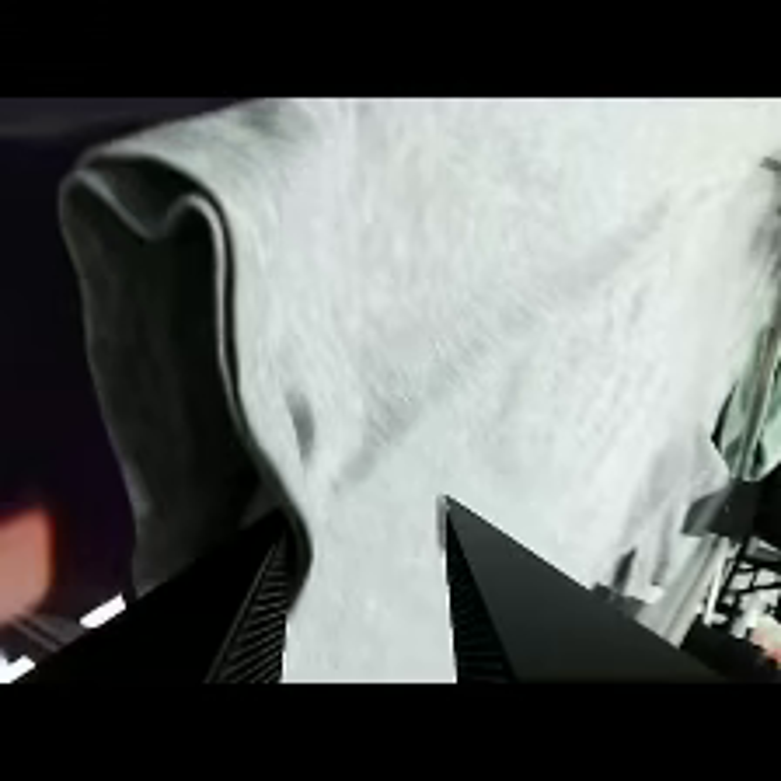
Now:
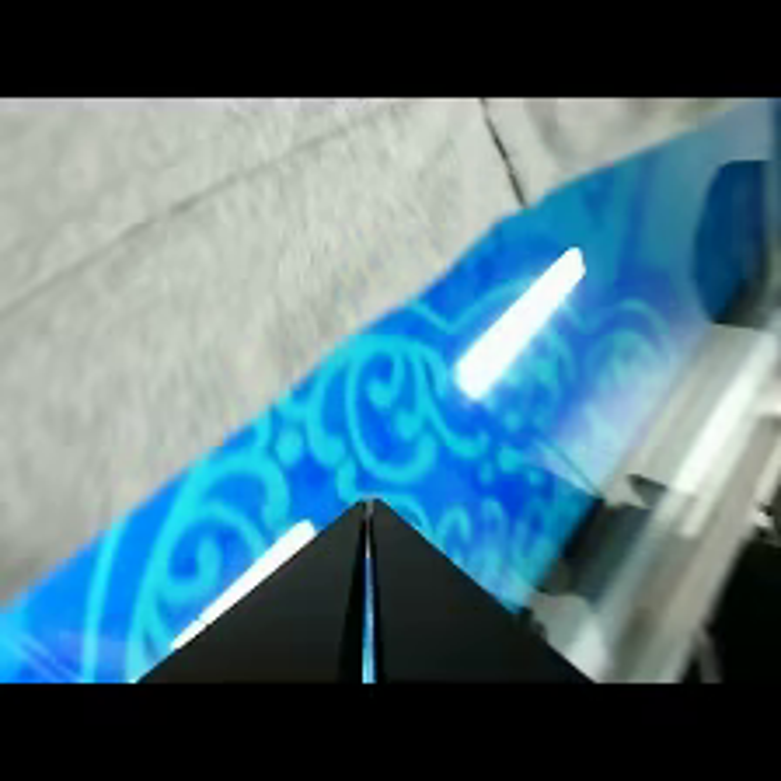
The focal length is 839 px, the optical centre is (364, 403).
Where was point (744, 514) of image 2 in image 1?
[696, 604]
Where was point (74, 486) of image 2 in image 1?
[473, 453]
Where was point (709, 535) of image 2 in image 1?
[674, 615]
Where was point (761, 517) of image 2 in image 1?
[706, 610]
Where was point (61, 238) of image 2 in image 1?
[519, 284]
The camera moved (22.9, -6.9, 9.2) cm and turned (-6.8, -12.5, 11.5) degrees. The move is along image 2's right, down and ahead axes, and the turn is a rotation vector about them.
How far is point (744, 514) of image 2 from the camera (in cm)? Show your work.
Same point in image 1: (696, 604)
Lens distortion: small
Corrected for the turn = (696, 604) rotated by (6.8, 12.5, -11.5) degrees = (951, 423)
Disparity in x = 951 - 744 = 207 px
Pixels from centre = 951 - 364 = 587 px
Depth = (focal length * move right - pixels from centre * move ahead) / disparity = (839 * 22.9 - 587 * 9.2) / 207 = (19213.1 - 5400.4) / 207 = 13812.7 / 207 = 66.7 cm
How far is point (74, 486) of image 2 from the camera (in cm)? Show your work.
Same point in image 1: (473, 453)
Lens distortion: small
Corrected for the turn = (473, 453) rotated by (6.8, 12.5, -11.5) degrees = (665, 310)
Disparity in x = 665 - 74 = 591 px
Pixels from centre = 665 - 364 = 301 px
Depth = (focal length * move right - pixels from centre * move ahead) / disparity = (839 * 22.9 - 301 * 9.2) / 591 = (19213.1 - 2769.2) / 591 = 16443.9 / 591 = 27.8 cm
